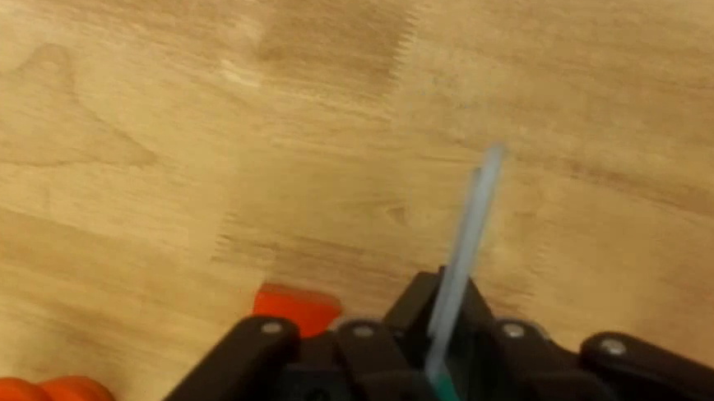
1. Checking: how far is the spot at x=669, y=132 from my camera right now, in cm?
Roughly 26.5 centimeters.
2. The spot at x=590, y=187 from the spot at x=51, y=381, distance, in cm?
Around 23.5 centimeters, point to point.
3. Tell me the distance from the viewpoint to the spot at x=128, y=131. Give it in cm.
That's 24.6 centimeters.
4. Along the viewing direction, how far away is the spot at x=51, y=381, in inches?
Maybe 9.0 inches.
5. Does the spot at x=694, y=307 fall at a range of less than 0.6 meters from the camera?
Yes.
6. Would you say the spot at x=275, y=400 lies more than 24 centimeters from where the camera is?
No.
